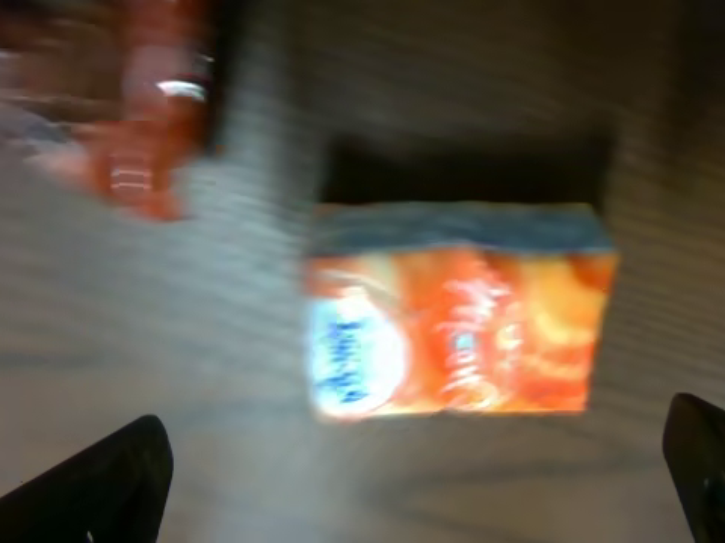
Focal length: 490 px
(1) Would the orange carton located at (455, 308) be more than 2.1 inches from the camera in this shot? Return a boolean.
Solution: True
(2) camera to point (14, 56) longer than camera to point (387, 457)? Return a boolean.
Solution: False
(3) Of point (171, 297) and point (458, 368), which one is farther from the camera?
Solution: Point (171, 297)
